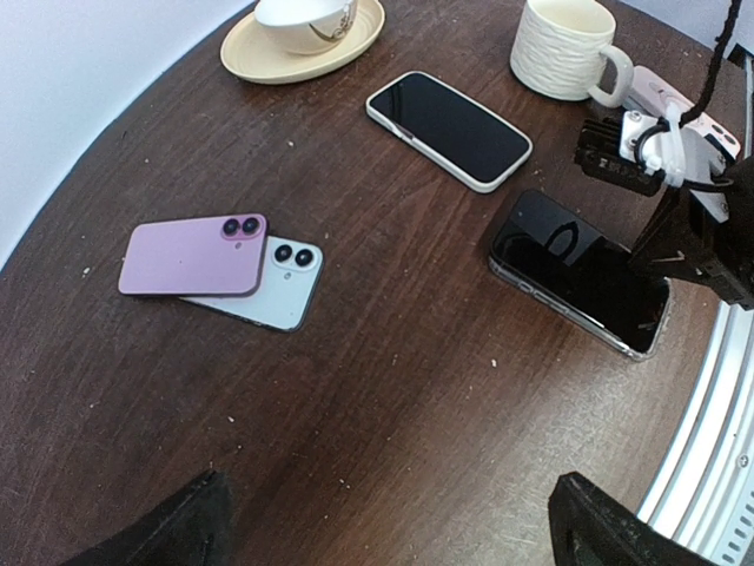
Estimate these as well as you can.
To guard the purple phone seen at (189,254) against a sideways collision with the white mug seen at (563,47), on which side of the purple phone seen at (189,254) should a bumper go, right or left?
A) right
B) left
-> A
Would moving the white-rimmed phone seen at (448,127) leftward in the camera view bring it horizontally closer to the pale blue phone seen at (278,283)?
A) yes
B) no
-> A
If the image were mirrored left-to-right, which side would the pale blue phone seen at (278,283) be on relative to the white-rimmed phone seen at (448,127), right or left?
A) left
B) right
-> B
